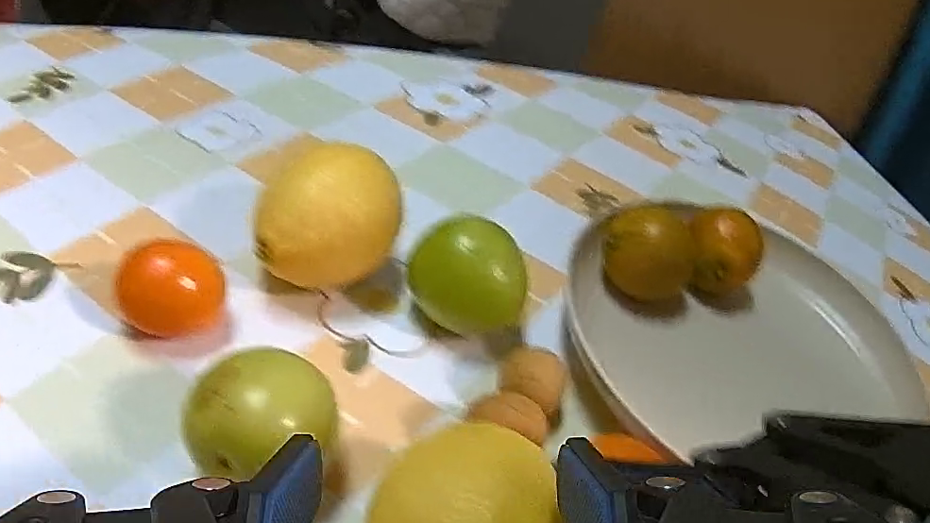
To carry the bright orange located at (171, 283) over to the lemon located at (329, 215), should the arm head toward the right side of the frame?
yes
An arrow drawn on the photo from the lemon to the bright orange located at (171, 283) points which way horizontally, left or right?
left
